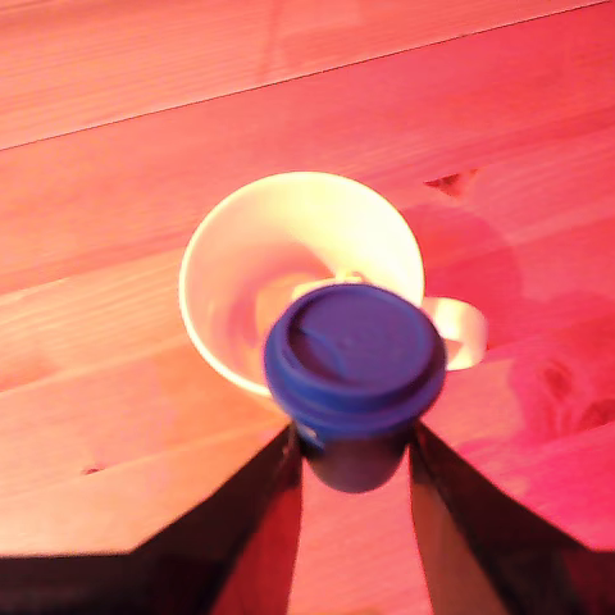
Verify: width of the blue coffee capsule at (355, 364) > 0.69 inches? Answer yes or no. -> Yes.
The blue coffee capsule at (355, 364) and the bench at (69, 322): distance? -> 8.4 inches.
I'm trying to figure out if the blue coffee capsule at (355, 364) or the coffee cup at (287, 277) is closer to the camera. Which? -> The blue coffee capsule.
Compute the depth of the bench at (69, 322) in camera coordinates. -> 10.5 inches.
